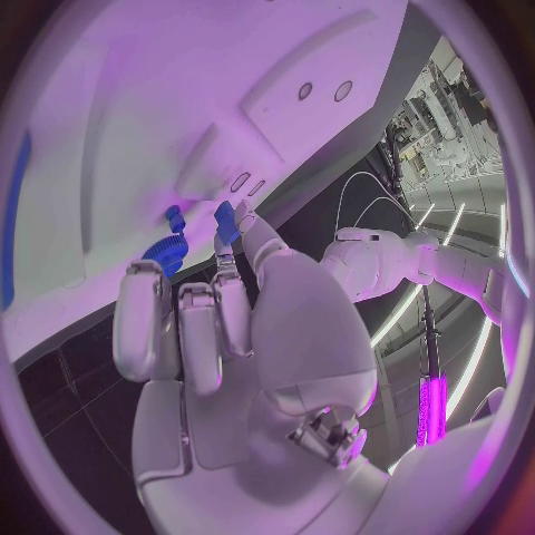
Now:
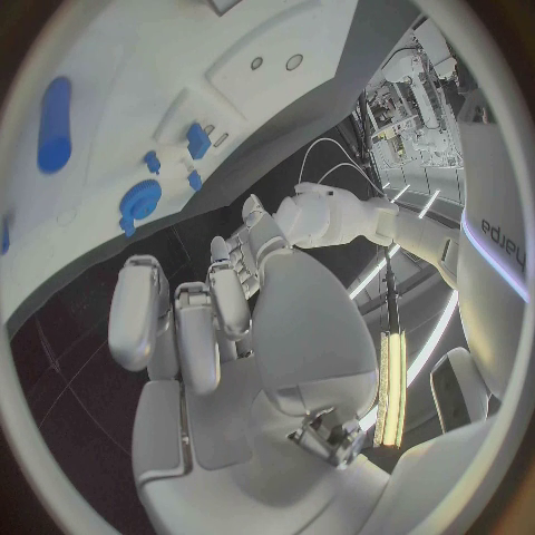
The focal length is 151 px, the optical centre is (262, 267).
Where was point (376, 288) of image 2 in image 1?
[409, 319]
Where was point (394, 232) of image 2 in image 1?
[435, 269]
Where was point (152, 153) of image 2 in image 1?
[174, 208]
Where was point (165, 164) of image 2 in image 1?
[191, 219]
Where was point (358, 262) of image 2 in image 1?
[391, 296]
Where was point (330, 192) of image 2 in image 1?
[375, 236]
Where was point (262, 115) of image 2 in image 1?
[300, 156]
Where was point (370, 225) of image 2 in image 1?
[413, 265]
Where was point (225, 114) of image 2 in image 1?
[262, 157]
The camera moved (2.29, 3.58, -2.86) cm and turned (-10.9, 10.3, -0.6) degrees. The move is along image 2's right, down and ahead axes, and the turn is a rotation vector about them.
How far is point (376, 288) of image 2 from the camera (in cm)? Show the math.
Same point in image 1: (409, 319)
Lens distortion: too large to triangulate
Depth by eye ≈ 273.1 cm
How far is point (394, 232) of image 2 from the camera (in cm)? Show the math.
Same point in image 1: (435, 269)
Lens distortion: too large to triangulate
Depth by eye ≈ 33.4 cm
